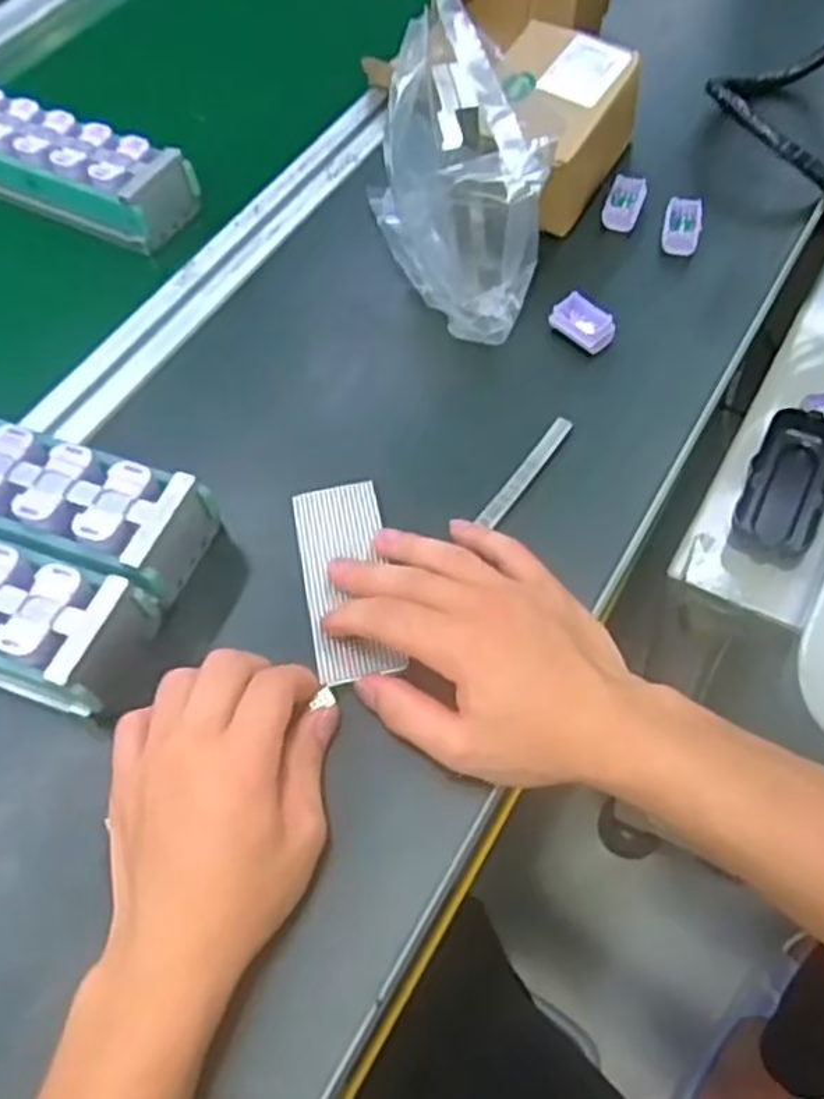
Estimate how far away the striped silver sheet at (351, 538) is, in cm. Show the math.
Opposite edges: (329, 487), (364, 678)
Real size ≈ 9.5 cm
Size in the image = √((364 - 329)² + (678 - 487)²) = 194 px
Focal length ≈ 880 px
Depth = focal length · real size / size in the image = 880 · 9.5 / 194 = 43.1 cm
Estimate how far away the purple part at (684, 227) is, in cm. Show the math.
Opposite edges: (687, 197), (677, 257)
Real size ≈ 3.9 cm
Size in the image = √((687 - 677)² + (257 - 197)²) = 61 px
Depth = focal length · real size / size in the image = 880 · 3.9 / 61 = 56.3 cm
